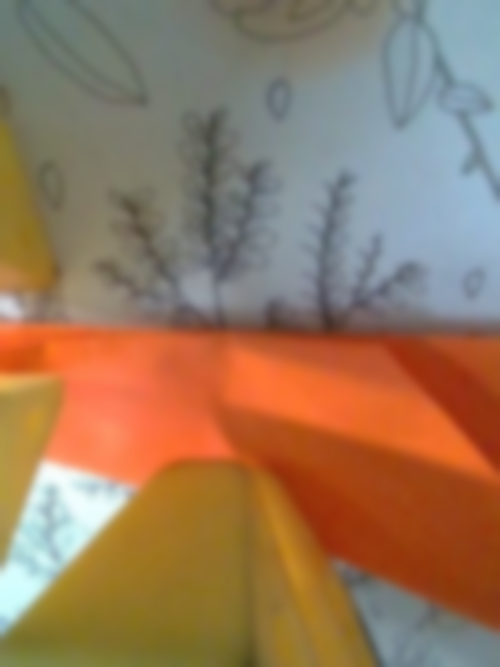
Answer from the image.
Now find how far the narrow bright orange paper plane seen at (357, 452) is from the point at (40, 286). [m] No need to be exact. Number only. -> 0.06
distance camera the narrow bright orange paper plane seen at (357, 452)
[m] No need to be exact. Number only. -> 0.09
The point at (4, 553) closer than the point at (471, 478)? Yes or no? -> Yes
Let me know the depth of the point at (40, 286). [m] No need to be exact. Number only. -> 0.09
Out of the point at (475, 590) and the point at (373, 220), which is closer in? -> point at (373, 220)
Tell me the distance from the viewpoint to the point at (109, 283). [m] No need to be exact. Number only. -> 0.09
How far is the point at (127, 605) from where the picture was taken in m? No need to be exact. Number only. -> 0.06
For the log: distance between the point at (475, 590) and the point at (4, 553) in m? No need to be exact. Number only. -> 0.09
